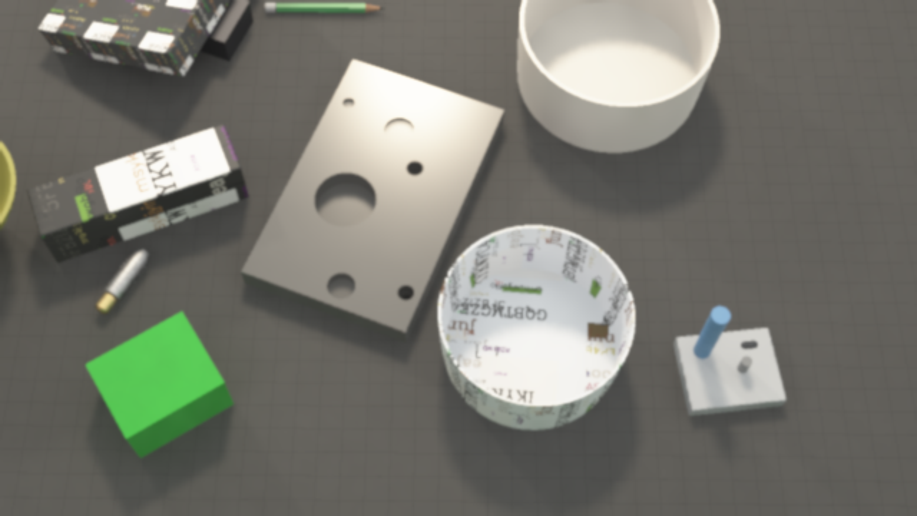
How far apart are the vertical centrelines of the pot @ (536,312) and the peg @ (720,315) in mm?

119

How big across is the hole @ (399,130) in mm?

23

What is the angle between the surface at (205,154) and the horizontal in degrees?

0

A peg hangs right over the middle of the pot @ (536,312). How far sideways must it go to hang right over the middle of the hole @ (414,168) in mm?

158

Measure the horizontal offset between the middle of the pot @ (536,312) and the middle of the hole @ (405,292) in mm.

94

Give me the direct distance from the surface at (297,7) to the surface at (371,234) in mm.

223

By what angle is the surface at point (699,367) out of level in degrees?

0

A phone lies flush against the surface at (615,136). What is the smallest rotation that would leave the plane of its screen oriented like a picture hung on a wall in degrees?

3

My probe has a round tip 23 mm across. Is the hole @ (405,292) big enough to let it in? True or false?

False.

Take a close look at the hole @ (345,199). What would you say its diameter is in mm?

46

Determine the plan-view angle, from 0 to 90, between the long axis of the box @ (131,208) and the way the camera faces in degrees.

65

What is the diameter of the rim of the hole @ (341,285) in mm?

20

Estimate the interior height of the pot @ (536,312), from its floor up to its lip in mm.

57

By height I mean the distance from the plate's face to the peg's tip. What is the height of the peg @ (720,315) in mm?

62

